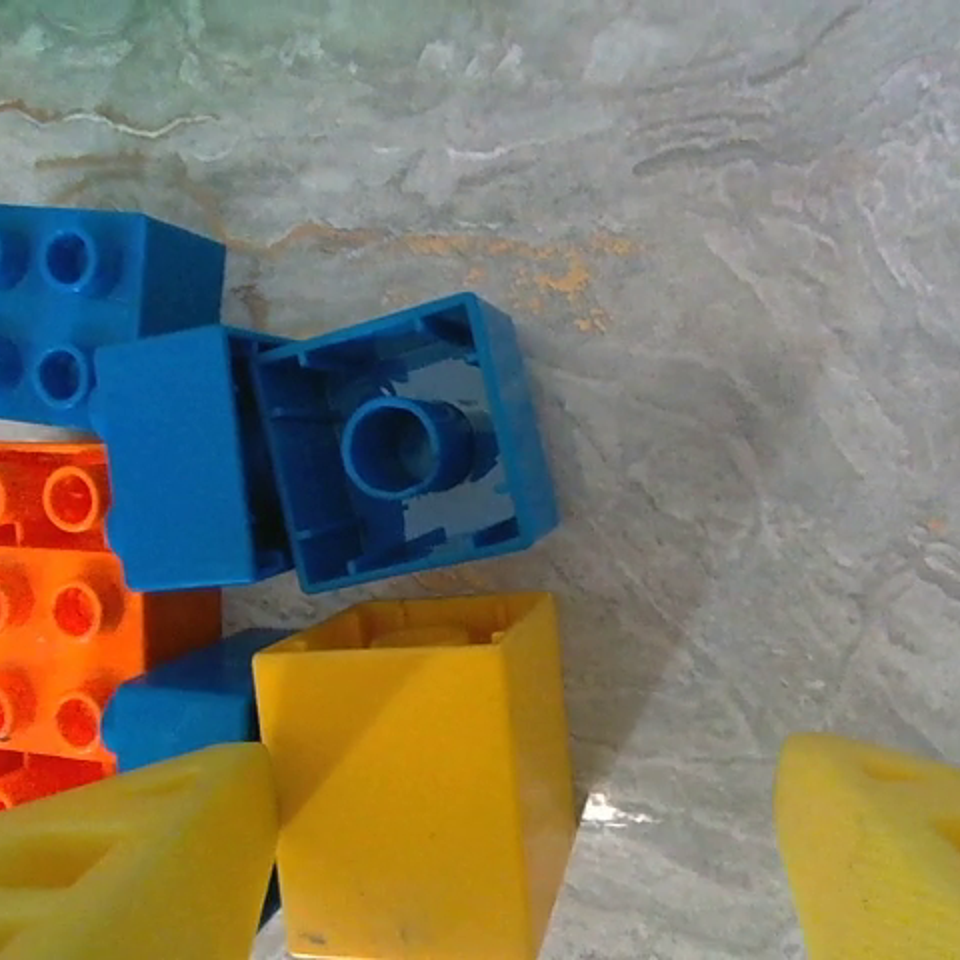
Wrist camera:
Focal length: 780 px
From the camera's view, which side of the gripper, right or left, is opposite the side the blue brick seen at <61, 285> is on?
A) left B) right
B
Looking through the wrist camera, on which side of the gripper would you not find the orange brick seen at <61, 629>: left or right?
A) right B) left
A
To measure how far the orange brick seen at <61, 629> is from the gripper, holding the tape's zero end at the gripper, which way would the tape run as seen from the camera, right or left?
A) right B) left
B
